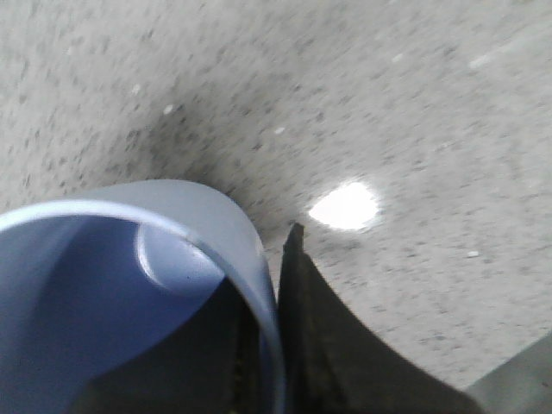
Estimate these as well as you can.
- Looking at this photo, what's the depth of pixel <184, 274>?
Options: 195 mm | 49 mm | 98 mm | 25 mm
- 195 mm
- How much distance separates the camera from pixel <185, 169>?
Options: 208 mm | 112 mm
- 208 mm
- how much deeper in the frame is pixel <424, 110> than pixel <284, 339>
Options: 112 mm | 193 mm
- 112 mm
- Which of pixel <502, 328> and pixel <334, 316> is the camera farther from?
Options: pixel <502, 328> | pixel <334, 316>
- pixel <502, 328>
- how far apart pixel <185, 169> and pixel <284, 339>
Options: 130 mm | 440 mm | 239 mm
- 130 mm
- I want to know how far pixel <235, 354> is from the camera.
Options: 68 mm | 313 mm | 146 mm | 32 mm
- 68 mm
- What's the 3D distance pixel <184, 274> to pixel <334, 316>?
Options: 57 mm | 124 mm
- 124 mm
